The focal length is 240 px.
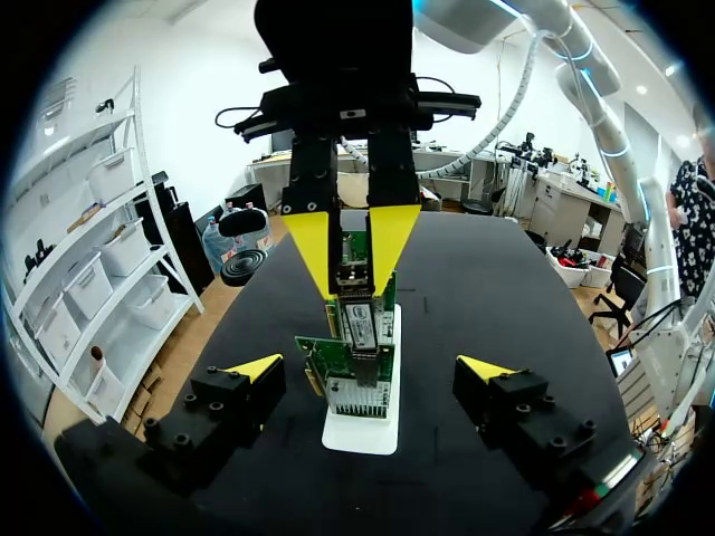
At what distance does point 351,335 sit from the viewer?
122 millimetres

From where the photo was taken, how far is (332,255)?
4.48 inches

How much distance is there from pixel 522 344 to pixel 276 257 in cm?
52.0

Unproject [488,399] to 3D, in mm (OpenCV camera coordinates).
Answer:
(45, 47, 70)

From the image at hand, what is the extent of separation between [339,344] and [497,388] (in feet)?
0.32

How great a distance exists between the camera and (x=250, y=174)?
241.7 centimetres

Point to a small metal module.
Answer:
(354,266)

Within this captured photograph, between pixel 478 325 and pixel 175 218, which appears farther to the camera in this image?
pixel 175 218

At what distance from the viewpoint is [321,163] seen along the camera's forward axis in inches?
4.36

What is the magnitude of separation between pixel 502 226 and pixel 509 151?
2053 mm

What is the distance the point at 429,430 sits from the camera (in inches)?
8.33

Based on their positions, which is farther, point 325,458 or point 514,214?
point 514,214

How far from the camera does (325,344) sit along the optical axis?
0.472 feet

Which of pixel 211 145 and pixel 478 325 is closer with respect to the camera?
pixel 478 325

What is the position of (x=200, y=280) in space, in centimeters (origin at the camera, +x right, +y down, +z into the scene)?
(-134.8, 6.1, 153.9)

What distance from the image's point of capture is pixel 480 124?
2.28 m

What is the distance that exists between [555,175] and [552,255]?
0.72 m

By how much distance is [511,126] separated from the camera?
2151 millimetres
